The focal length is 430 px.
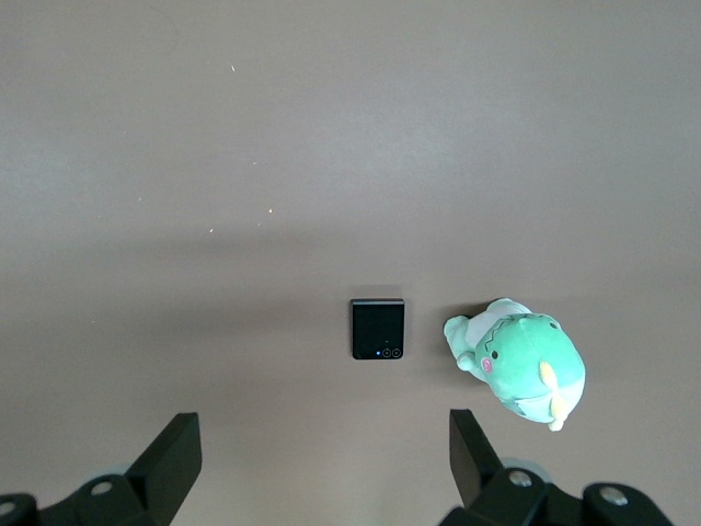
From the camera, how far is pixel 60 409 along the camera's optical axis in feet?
1.950

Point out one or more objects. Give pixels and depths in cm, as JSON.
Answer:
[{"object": "small black phone", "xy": [377, 328], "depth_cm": 57.4}, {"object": "plush toy", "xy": [525, 361], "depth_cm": 41.4}]

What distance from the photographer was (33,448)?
23.78 inches

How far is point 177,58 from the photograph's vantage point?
515 millimetres

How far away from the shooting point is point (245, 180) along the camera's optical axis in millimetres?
544

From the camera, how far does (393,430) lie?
618 millimetres

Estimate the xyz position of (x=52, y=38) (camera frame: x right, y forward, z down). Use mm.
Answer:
(-363, 507, -272)

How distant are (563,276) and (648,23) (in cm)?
33.1

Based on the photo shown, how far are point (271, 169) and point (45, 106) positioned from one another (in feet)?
0.941

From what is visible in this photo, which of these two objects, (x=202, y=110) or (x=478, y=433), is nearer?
(x=478, y=433)

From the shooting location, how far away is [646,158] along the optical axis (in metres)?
0.554

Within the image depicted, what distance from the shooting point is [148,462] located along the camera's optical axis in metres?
0.115

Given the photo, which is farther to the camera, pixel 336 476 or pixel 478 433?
pixel 336 476

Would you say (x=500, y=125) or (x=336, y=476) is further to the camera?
(x=336, y=476)

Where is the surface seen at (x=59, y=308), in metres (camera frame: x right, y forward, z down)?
(-0.397, 0.567, 0.059)

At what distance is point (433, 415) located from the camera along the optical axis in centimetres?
61.6

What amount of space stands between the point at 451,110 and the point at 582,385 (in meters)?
0.353

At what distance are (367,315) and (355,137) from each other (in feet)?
0.760
